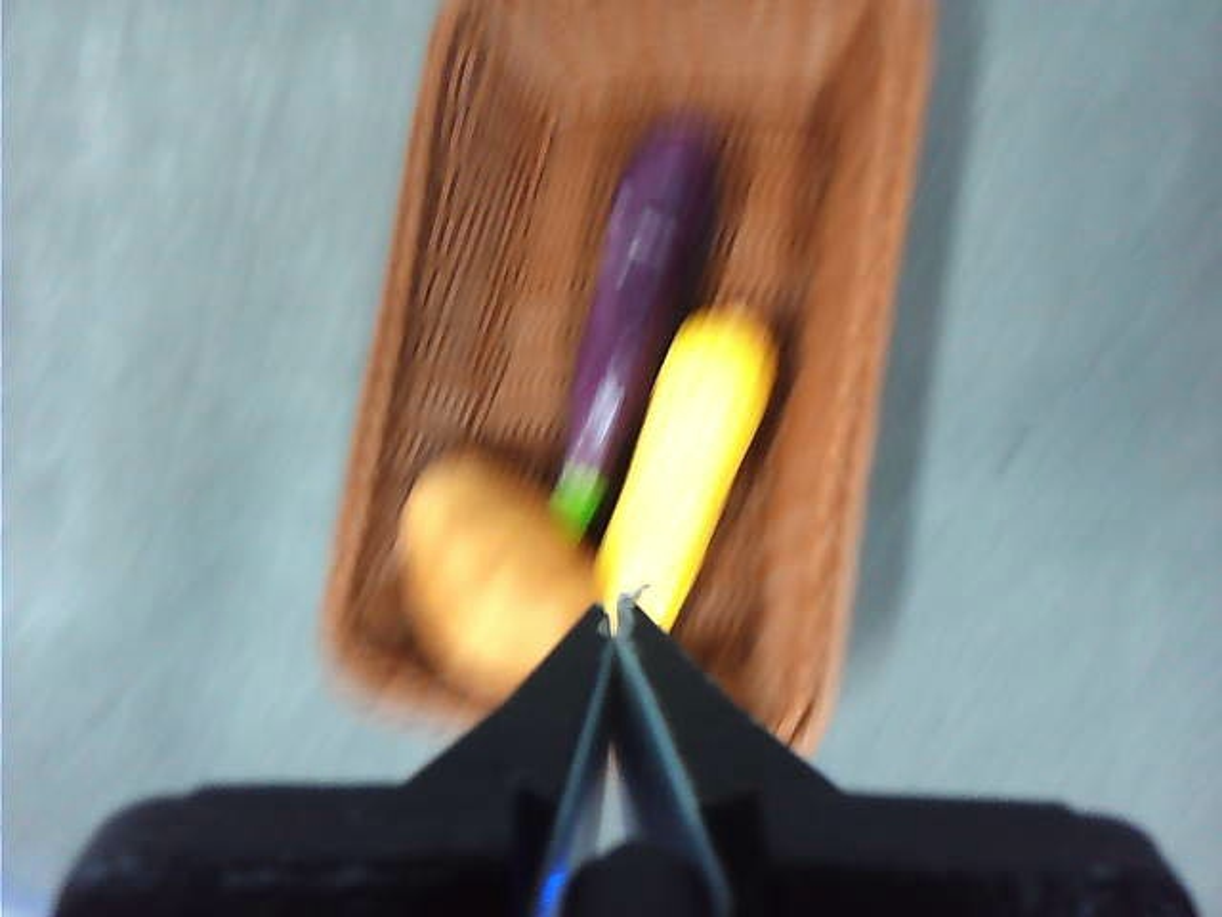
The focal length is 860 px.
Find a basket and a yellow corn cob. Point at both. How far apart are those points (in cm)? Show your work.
Basket: pixel (478, 251), depth ≈ 36.1 cm
Yellow corn cob: pixel (697, 449), depth ≈ 30.9 cm
Offset in the image plane ≈ 12.1 cm
Depth offset = 36.1 − 30.9 = 5.2 cm
Distance = √(offset in the image plane² + depth offset²) = √(12.1² + 5.2²) = 13.2 cm
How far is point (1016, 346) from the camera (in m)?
0.337
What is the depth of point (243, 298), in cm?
43.0
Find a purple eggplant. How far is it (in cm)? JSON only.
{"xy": [640, 287], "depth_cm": 32.4}
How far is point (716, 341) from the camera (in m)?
0.311
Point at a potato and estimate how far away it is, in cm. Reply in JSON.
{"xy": [485, 585], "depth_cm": 29.2}
